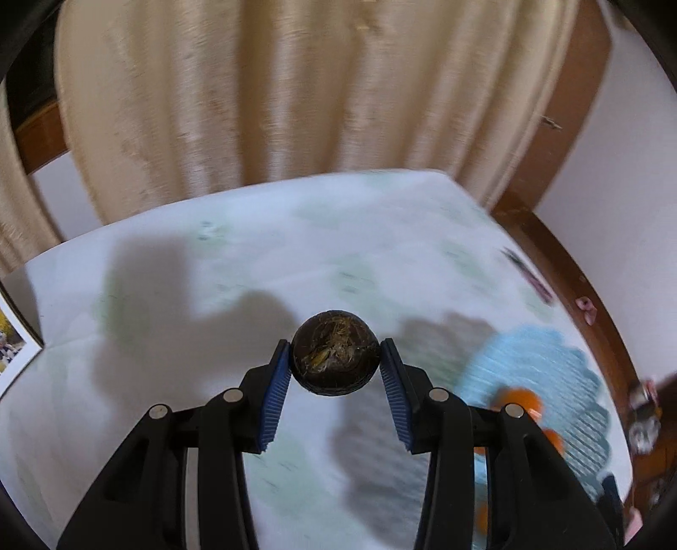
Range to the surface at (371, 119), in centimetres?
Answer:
53.8 centimetres
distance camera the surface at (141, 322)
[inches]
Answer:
6.6 inches
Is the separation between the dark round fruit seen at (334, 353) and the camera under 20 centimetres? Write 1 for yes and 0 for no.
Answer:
1
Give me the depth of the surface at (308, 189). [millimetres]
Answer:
286 millimetres
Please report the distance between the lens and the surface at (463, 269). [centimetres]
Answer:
26.8 centimetres
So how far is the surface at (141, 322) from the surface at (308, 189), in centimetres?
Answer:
22.3 centimetres
